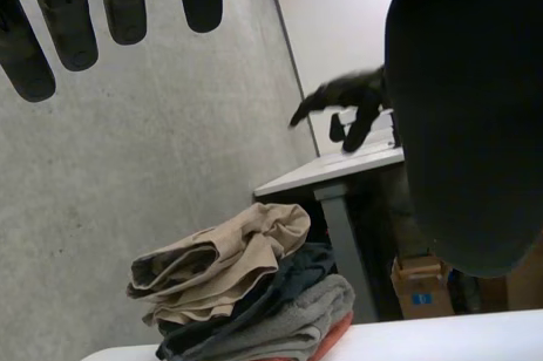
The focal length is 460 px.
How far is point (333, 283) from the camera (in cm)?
59.2
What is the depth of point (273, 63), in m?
2.38
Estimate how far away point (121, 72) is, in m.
1.19
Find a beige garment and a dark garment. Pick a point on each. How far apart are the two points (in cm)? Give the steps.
Beige garment: at (194, 260), depth ≈ 57.0 cm
Dark garment: at (303, 267), depth ≈ 56.4 cm
Offset across the image ≈ 13.4 cm
Depth offset = 57.0 - 56.4 = 0.6 cm
Straight-line distance = √(offset across the image² + depth offset²) = √(13.4² + 0.6²) = 13.4 cm
